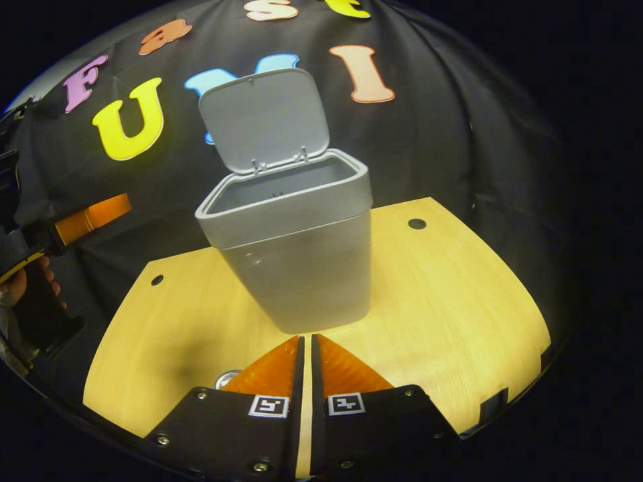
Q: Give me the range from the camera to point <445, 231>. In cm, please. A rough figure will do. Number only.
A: 54
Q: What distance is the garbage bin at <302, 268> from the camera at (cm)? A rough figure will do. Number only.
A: 25
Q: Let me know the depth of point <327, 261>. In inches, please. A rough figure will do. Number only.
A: 10
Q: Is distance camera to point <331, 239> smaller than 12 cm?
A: No
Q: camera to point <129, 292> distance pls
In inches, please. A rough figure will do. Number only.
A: 20
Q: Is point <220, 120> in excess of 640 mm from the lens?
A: No
